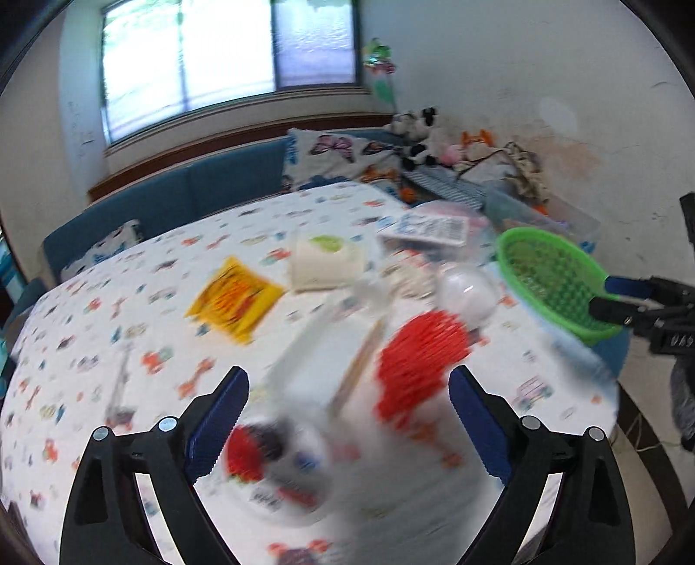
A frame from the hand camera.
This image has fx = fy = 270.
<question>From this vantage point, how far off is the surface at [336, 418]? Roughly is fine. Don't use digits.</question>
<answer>Twenty centimetres.</answer>
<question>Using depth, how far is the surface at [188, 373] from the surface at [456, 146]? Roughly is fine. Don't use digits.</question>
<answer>One hundred thirty-seven centimetres.</answer>
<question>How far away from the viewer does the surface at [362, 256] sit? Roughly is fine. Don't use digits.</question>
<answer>Twenty-nine centimetres.</answer>
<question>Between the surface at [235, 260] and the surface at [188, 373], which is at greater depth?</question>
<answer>The surface at [235, 260].</answer>
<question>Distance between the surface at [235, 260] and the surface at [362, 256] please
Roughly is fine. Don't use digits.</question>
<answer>Fifteen centimetres.</answer>
